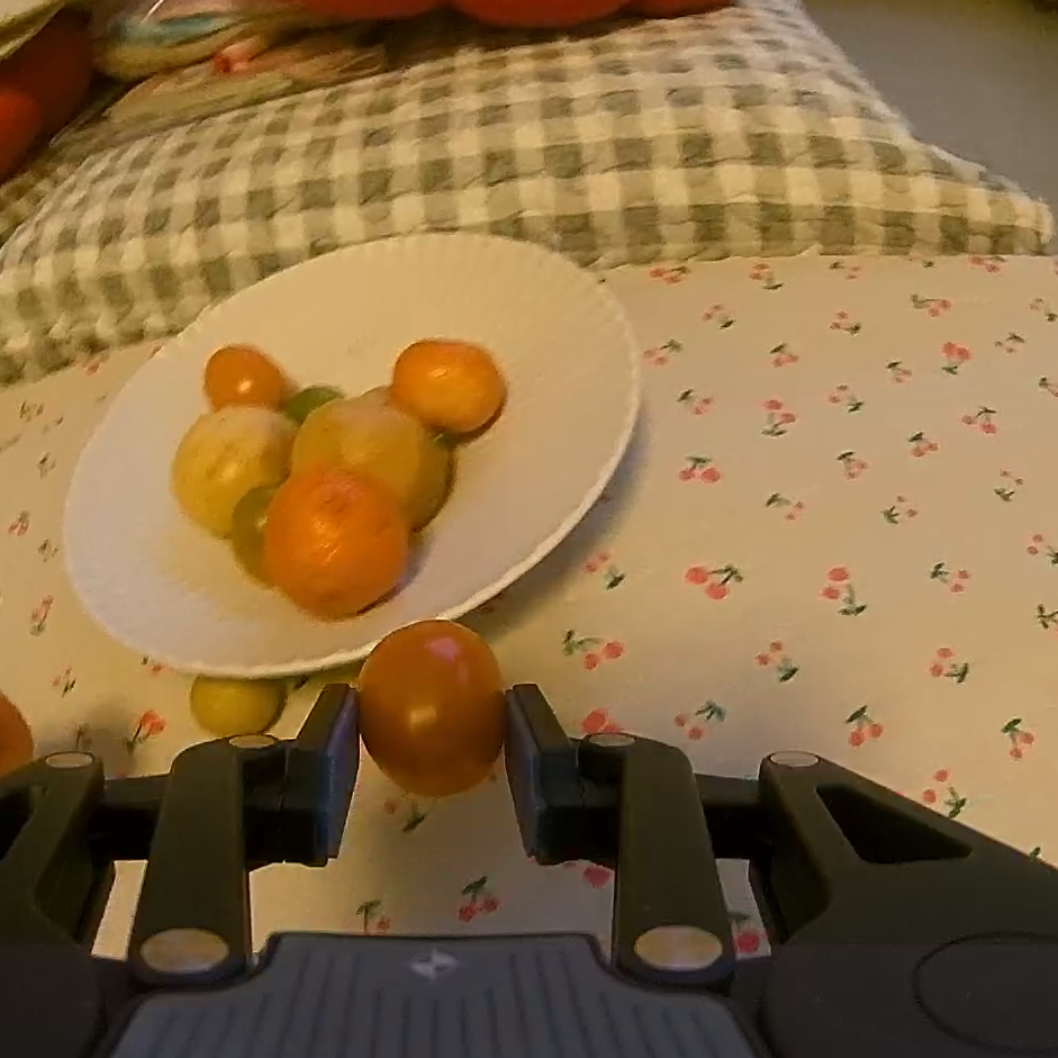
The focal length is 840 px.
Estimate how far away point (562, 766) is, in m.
0.104
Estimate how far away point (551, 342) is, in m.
0.291
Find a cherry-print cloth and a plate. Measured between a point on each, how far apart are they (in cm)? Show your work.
Cherry-print cloth: pixel (995, 536), depth ≈ 23.1 cm
Plate: pixel (170, 588), depth ≈ 26.9 cm
Difference in the image plane ≈ 27.4 cm
Depth difference = 26.9 - 23.1 = 3.8 cm
Straight-line distance = √(difference in the image plane² + depth difference²) = √(27.4² + 3.8²) = 27.7 cm
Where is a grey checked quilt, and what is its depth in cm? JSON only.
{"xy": [726, 130], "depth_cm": 33.7}
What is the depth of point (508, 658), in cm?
25.0
